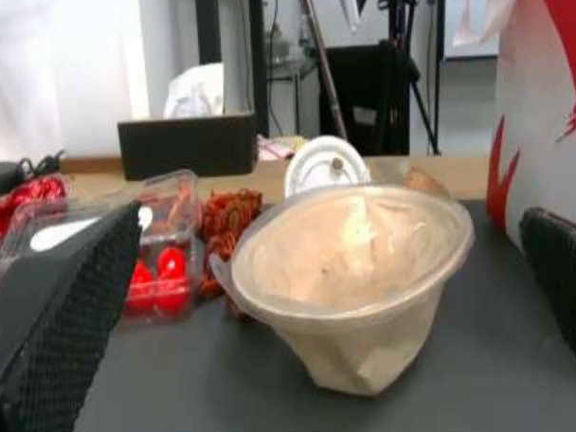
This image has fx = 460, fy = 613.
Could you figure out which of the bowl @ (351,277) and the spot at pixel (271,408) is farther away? the bowl @ (351,277)
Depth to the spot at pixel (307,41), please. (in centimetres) 268.6 centimetres
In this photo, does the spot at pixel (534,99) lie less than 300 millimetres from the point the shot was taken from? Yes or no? no
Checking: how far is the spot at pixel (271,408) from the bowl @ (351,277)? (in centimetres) 11.4 centimetres
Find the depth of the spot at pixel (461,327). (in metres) 0.344 metres
